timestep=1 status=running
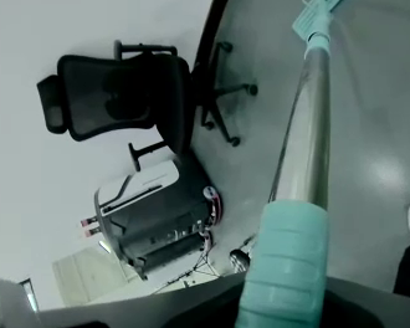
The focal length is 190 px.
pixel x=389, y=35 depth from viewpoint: 0.355 meters
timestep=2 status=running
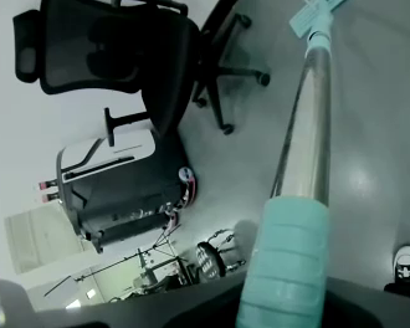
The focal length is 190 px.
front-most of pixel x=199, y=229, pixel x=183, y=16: pixel x=183, y=16
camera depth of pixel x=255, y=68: 0.916 meters
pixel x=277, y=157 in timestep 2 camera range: 0.878 meters
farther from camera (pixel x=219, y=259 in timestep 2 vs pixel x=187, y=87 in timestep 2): pixel x=219, y=259 in timestep 2
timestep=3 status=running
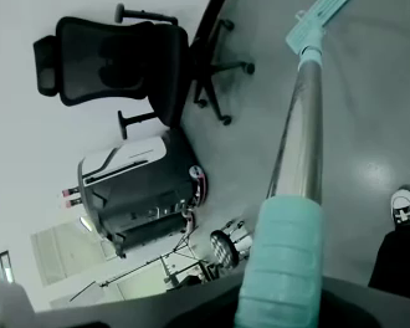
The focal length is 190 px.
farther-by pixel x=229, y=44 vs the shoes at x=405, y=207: 0.776 meters
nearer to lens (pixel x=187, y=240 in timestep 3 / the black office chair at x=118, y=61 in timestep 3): the black office chair at x=118, y=61 in timestep 3
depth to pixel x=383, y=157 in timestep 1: 0.468 meters
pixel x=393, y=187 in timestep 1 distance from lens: 0.446 meters
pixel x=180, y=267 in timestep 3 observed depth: 2.765 meters
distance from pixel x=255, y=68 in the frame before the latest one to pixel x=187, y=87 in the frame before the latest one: 0.405 meters
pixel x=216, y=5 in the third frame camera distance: 1.121 meters
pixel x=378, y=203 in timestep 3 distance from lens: 0.500 meters
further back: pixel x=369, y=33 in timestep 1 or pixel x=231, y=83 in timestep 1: pixel x=231, y=83 in timestep 1
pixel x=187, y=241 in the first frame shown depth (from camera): 2.446 meters
